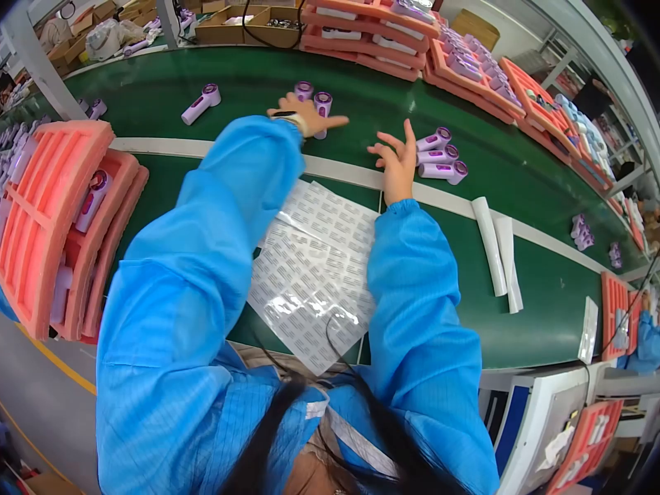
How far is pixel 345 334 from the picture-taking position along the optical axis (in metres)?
0.362

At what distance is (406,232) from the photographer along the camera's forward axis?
342mm

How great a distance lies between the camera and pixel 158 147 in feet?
1.315

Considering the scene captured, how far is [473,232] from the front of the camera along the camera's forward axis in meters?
0.452

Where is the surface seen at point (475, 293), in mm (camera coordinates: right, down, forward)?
(276, 85, 419)

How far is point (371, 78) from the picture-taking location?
0.571 metres

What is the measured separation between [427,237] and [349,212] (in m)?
0.130

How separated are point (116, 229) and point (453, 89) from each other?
86.1 centimetres

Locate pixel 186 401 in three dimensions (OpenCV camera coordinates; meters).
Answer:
(-0.098, 0.106, 0.131)

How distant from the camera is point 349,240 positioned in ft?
1.315

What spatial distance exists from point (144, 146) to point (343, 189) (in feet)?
1.382

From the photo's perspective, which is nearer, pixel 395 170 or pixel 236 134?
pixel 236 134

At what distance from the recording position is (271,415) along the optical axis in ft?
0.522

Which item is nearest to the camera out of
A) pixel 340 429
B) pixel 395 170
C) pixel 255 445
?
pixel 255 445

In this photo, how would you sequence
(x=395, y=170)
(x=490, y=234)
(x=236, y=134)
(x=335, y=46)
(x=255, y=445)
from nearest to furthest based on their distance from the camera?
1. (x=255, y=445)
2. (x=236, y=134)
3. (x=395, y=170)
4. (x=490, y=234)
5. (x=335, y=46)

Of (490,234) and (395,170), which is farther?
(490,234)

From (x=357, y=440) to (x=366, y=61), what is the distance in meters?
0.752

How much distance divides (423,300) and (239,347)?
13.89 inches

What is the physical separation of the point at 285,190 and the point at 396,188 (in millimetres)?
168

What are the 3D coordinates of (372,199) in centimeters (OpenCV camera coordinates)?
(7.5, -8.4, 43.8)

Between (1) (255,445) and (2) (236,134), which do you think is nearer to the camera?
(1) (255,445)

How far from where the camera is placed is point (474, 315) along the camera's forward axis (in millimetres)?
404

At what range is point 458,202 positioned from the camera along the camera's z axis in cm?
46.3
